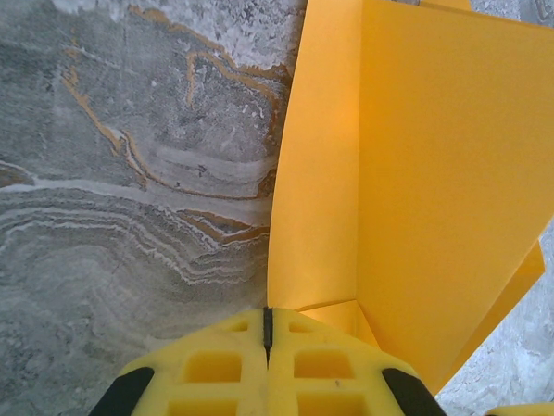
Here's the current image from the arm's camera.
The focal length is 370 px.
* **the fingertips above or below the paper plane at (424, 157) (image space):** below
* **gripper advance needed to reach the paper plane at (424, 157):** 3 centimetres
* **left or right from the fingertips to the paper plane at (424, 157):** right
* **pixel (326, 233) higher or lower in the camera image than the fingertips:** higher
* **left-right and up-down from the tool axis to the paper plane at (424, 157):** 4 centimetres right, then 4 centimetres up
